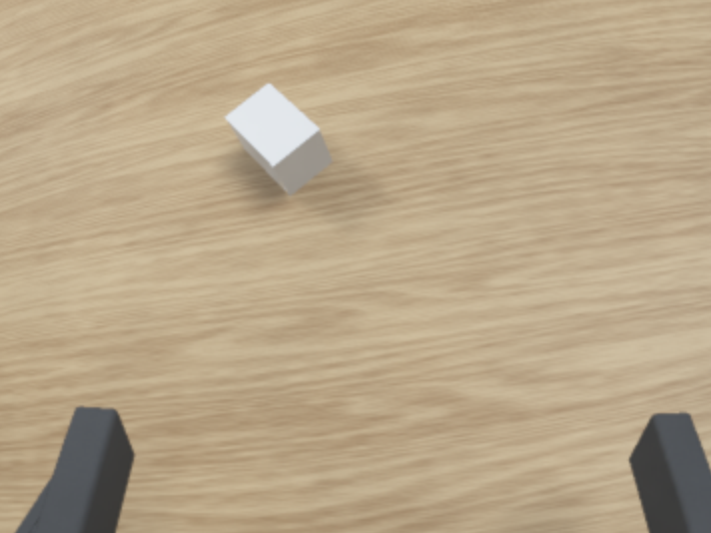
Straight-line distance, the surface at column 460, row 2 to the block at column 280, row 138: 0.098m.
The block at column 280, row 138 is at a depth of 0.211m.
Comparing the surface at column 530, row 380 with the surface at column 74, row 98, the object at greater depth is the surface at column 74, row 98.
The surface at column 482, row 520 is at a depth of 0.173m.
